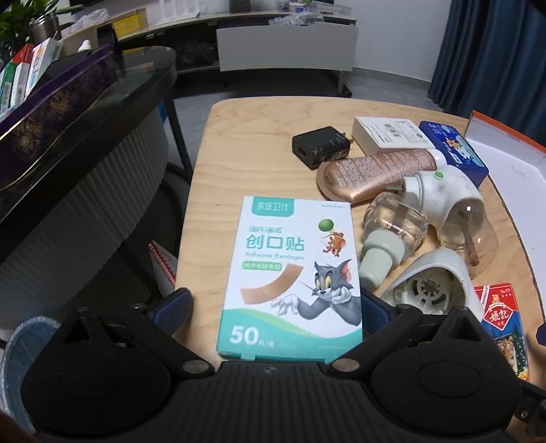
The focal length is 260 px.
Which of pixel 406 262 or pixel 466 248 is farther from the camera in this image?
pixel 406 262

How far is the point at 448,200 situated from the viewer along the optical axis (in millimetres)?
150

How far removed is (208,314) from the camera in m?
0.15

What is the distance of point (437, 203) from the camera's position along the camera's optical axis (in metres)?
0.16

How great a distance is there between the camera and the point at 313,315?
0.12 metres

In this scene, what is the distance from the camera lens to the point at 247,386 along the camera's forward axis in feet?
0.17

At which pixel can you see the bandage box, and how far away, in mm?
(290,279), 128 mm

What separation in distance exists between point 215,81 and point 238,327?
150.8cm

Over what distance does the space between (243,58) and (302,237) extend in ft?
3.52

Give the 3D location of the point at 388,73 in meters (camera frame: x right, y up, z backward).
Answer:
(0.791, 1.089, -1.353)

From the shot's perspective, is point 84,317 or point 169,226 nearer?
point 84,317

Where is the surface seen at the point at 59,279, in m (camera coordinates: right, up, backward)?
(-0.291, -0.063, -0.253)

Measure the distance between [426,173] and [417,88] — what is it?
1829mm

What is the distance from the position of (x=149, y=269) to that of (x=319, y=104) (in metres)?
0.44

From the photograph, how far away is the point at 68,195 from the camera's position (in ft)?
0.75

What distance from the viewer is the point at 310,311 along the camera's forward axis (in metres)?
0.12

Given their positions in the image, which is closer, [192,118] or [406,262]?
[406,262]

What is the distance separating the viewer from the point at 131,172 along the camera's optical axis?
336 mm
